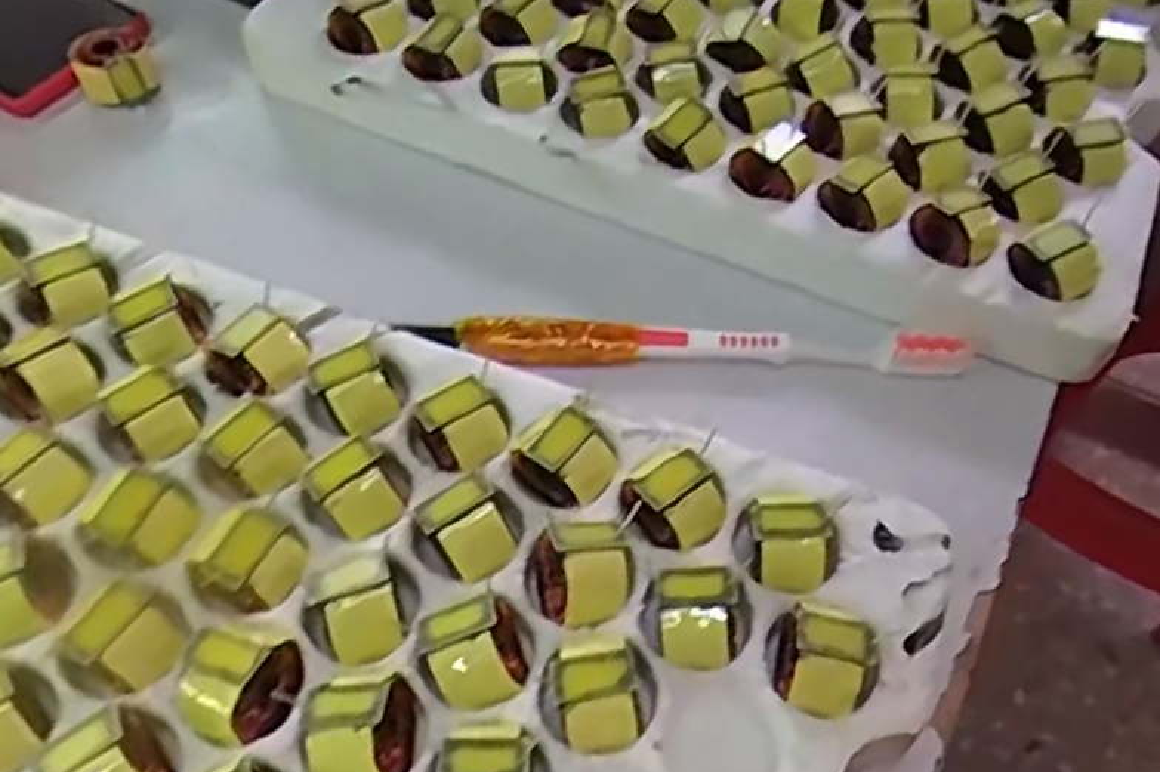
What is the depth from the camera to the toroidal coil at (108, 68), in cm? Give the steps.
Opposite edges: (70, 67), (157, 68)
Real size across the line of sight ≈ 3.8 cm
Size in the image = sqrt((157 - 70)^2 + (68 - 67)^2) = 87 px
Focal length ≈ 1030 px
Distance from the camera = focal length * real size / size in the image = 1030 * 3.8 / 87 = 45.0 cm
